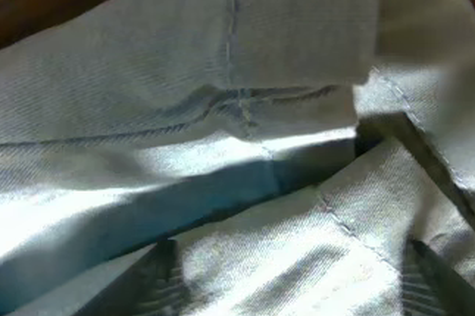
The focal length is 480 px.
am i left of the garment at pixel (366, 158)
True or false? True
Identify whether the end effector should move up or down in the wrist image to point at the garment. Up
